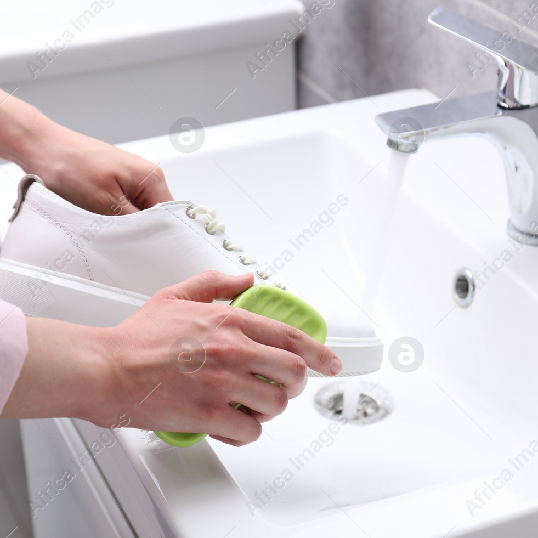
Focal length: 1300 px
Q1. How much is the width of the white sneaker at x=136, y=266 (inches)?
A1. The white sneaker at x=136, y=266: about 3.2 inches.

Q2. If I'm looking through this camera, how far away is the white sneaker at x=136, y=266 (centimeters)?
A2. About 87.1 centimeters.

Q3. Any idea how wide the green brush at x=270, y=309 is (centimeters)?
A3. 6.4 centimeters wide.

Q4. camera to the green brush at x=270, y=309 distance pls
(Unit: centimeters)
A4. Looks like 82.9 centimeters.

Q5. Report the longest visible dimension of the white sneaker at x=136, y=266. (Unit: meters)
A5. Best guess, 0.262 meters.

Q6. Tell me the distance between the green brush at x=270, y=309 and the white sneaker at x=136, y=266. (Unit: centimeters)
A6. Just about 10.4 centimeters.

